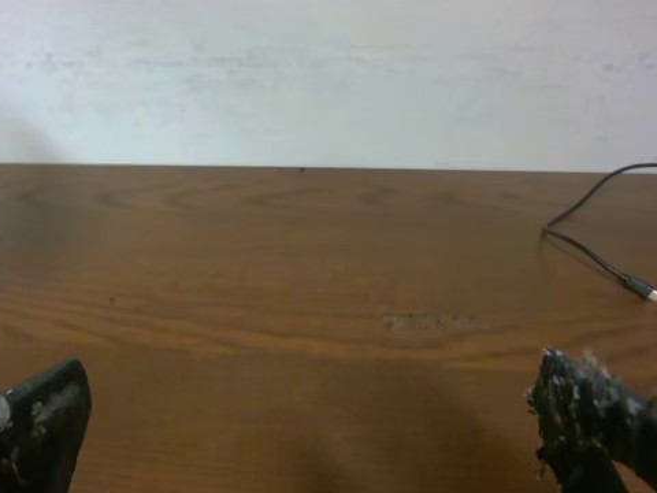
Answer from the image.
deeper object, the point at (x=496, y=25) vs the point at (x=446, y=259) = point at (x=496, y=25)
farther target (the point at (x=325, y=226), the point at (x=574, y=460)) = point at (x=325, y=226)
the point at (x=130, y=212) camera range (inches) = 20.0
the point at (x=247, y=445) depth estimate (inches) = 10.4
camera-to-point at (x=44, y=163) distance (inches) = 25.1
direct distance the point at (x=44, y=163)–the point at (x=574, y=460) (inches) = 29.3
